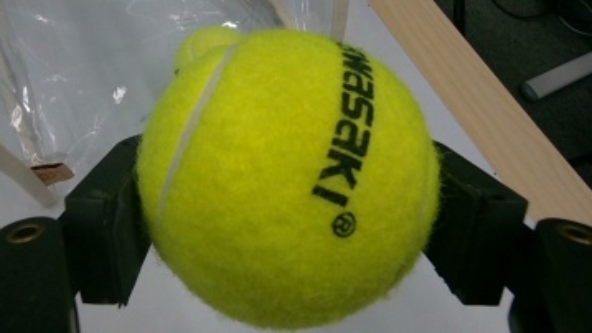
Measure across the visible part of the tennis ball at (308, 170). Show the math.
Real size ≈ 6.0 cm
Endpoints: (151, 235), (424, 123)
Size in pixels = √((424 − 151)² + (235 − 123)²) = 295 px
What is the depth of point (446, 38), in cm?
38.9
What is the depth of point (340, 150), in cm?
6.1
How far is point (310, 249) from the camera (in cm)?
6.1
